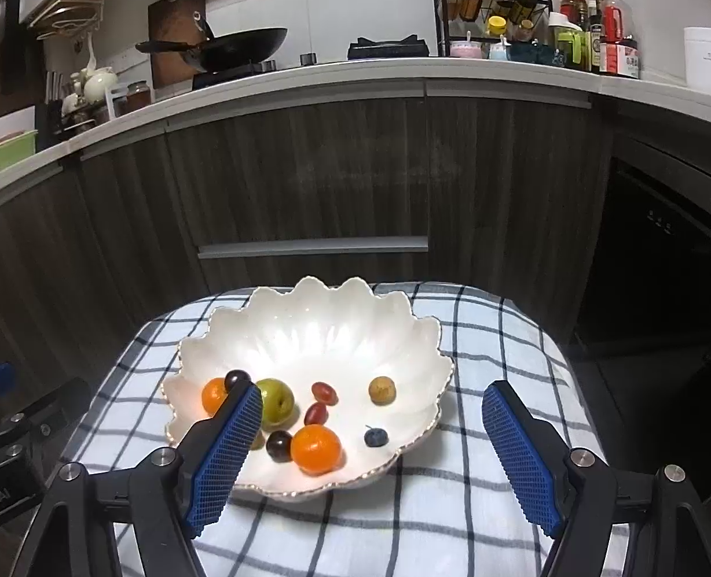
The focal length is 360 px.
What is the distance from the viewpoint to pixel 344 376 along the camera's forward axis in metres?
0.392

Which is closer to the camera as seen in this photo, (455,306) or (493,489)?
(493,489)

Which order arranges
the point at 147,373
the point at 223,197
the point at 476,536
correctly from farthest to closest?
1. the point at 223,197
2. the point at 147,373
3. the point at 476,536

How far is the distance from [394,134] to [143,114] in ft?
1.908

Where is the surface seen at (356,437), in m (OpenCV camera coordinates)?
(0.000, 0.142, 0.318)

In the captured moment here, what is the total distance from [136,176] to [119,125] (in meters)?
0.148

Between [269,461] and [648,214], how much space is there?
2.242 feet

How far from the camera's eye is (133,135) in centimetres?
70.3

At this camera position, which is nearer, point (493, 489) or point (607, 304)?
point (493, 489)

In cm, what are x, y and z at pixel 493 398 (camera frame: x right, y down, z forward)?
(4.3, 3.5, 10.2)

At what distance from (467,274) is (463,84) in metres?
0.433

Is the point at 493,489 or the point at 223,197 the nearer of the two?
the point at 493,489

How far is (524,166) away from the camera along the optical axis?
25.75 inches

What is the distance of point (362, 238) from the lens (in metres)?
0.802

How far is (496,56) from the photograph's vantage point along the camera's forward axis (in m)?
0.732

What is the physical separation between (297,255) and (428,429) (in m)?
0.649

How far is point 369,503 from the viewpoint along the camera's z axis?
0.264 metres

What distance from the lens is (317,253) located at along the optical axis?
83.3 cm

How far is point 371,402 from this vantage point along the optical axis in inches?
13.88

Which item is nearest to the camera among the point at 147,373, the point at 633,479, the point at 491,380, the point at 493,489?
the point at 633,479

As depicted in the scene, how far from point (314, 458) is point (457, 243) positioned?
2.032 feet

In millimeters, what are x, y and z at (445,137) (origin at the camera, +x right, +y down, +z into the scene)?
(177, -301, 650)

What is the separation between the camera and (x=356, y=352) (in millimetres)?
416
